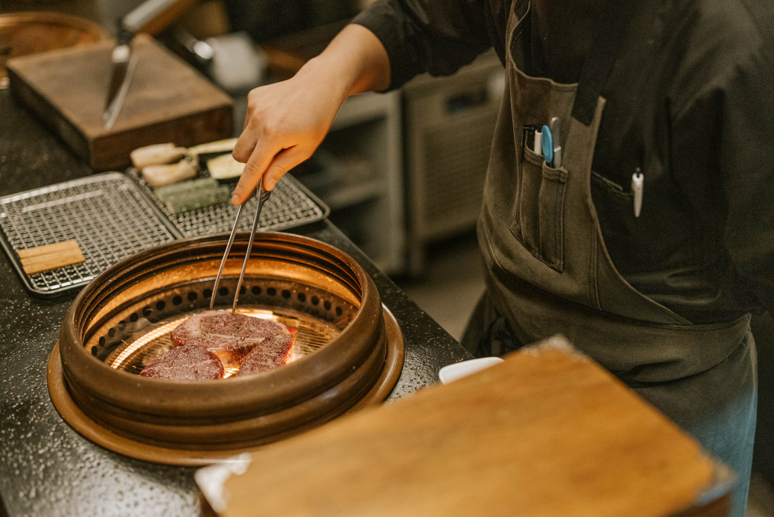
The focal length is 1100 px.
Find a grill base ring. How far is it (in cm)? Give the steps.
Location: (220, 454)
Edge pixels: (71, 426), (399, 373)
Span in pixels = √((399 - 71)² + (426 - 373)²) = 332 px
True span ≈ 30.4 cm
Distance = focal length × true span / span in pixels = 1100 × 30.4 / 332 = 100.7 cm
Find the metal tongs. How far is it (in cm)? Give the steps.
Location: (228, 245)
Edge pixels: (211, 309), (262, 179)
Span in pixels = √((262 - 211)² + (309 - 179)²) = 140 px
True span ≈ 14.4 cm
Distance = focal length × true span / span in pixels = 1100 × 14.4 / 140 = 113.1 cm
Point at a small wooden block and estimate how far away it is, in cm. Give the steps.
Location: (50, 256)
Edge pixels: (21, 261), (80, 251)
Span in pixels = √((80 - 21)² + (261 - 251)²) = 60 px
True span ≈ 6.6 cm
Distance = focal length × true span / span in pixels = 1100 × 6.6 / 60 = 121.0 cm
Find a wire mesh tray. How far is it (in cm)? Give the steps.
Location: (223, 214)
Edge pixels: (158, 208), (329, 208)
Span in pixels = 329 - 158 = 171 px
True span ≈ 20.4 cm
Distance = focal length × true span / span in pixels = 1100 × 20.4 / 171 = 131.2 cm
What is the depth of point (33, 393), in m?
1.039
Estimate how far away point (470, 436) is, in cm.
81.3
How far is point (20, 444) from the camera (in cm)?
98.2
